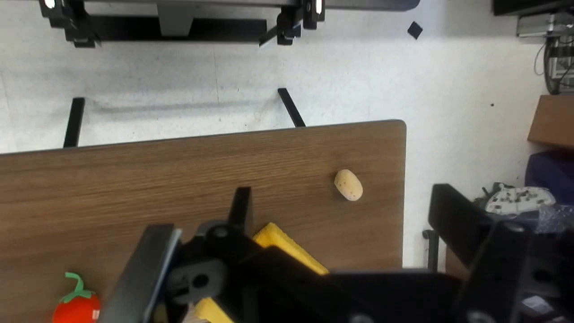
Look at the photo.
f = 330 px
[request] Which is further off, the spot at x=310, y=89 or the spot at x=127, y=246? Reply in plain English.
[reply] The spot at x=310, y=89, it's more distant.
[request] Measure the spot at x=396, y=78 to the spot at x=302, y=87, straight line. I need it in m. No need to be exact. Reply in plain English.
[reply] Roughly 0.4 m.
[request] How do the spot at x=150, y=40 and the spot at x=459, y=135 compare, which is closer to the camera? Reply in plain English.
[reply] The spot at x=150, y=40.
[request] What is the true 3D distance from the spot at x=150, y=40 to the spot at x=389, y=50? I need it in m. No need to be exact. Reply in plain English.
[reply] roughly 0.9 m
